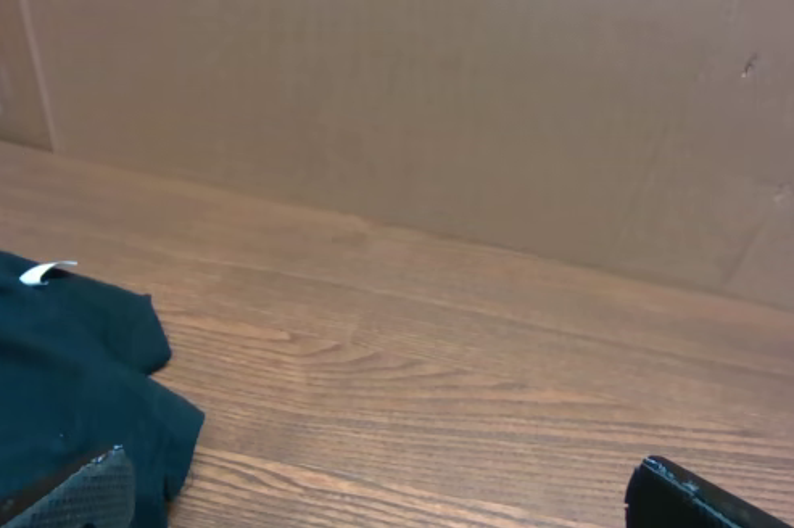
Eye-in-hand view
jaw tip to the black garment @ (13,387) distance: 22.7cm.
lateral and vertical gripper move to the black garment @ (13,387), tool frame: Left: 17.3cm, down: 7.5cm.
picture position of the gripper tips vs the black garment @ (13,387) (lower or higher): Lower.
